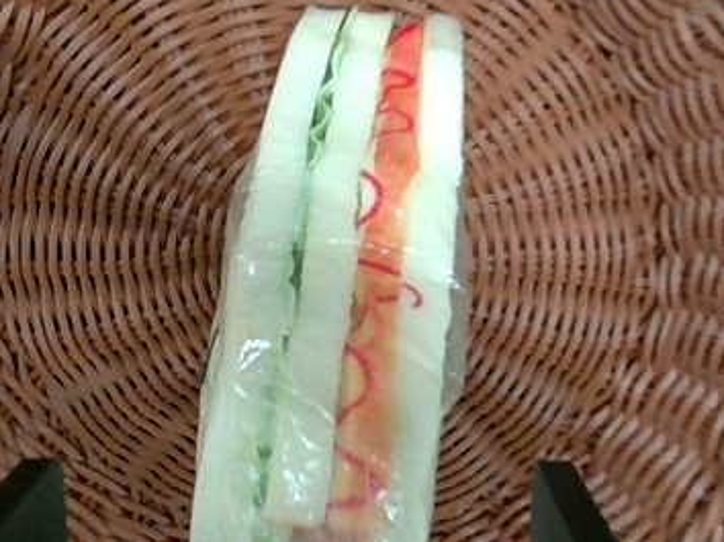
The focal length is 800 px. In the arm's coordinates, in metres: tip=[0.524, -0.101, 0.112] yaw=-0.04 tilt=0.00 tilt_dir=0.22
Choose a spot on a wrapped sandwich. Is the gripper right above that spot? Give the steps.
Wrapped sandwich: pixel (332, 332)
Spot straight below the gripper: (304, 473)
Offset right in the image ≈ 0.007 m
Offset up in the image ≈ 0.029 m
Image right, in the arm's axes = (cos(yaw), sin(yaw)) = (cos(-0.04), sin(-0.04)) = (0.999, -0.040)
Image up, in the arm's axes = (-sin(yaw), cos(yaw)) = (0.040, 0.999)
Move = offset right × image right + offset up × image up = 0.007 × (0.999, -0.040) + 0.029 × (0.040, 0.999) = (0.008, 0.029) m
New position = tip + move = (0.524, -0.101) + (0.008, 0.029) = (0.532, -0.072) m
Distance to move = √(0.008² + 0.029²) = 0.030 m
Lined up (within 0.02 m)? 0.030 ≥ 0.02, so no
